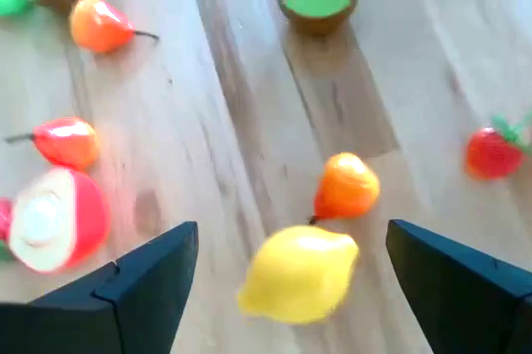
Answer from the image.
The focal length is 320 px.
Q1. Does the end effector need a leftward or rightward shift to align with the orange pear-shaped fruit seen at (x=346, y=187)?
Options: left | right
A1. right

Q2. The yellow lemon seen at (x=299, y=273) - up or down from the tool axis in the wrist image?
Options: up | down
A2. down

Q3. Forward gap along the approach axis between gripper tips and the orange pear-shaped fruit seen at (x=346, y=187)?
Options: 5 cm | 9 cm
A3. 5 cm

